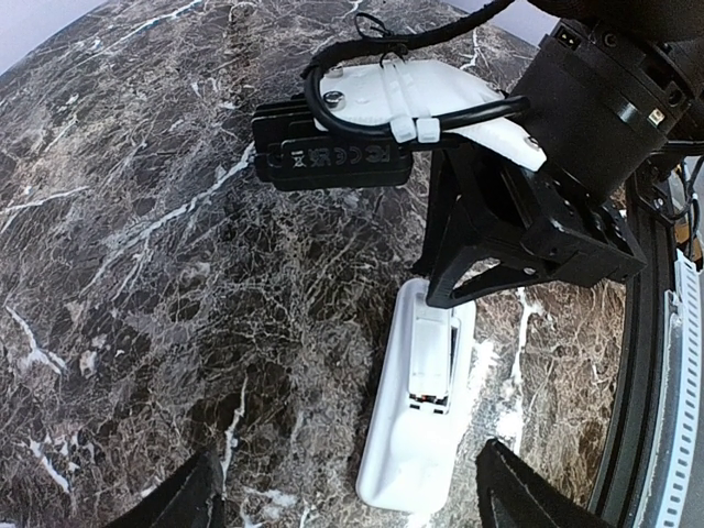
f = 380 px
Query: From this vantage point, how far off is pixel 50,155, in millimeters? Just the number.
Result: 241
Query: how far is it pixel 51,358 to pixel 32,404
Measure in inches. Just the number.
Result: 1.3
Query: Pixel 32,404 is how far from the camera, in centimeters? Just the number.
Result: 16.4
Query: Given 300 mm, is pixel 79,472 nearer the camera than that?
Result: yes
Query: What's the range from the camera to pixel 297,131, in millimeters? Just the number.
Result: 108
